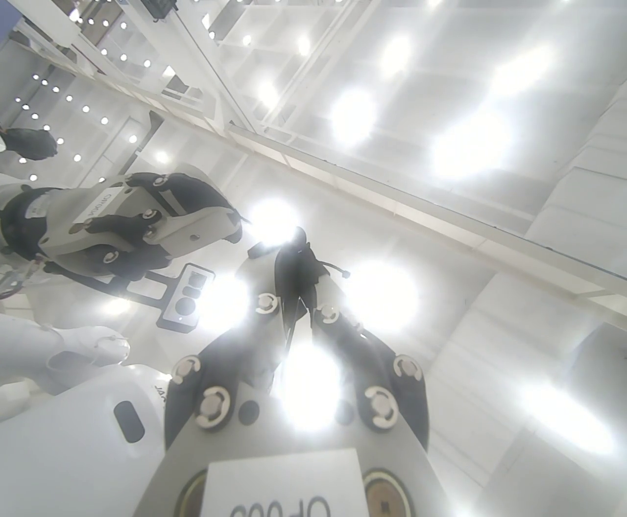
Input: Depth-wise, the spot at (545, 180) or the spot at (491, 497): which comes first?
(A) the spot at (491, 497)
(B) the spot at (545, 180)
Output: (A) the spot at (491, 497)
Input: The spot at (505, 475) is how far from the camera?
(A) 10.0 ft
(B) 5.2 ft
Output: (B) 5.2 ft
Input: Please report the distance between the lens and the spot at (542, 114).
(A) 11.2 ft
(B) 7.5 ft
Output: (B) 7.5 ft
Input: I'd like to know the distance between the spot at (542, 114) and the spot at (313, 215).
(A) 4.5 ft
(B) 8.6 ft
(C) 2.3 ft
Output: (B) 8.6 ft
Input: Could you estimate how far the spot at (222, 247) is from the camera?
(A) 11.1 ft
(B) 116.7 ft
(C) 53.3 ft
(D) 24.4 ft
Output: (A) 11.1 ft
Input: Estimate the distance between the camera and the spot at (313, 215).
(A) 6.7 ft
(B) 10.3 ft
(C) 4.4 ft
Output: (B) 10.3 ft
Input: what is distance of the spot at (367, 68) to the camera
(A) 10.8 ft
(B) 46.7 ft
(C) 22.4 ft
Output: (A) 10.8 ft
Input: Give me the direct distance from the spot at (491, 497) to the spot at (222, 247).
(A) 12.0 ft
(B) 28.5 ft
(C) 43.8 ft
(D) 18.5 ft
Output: (A) 12.0 ft
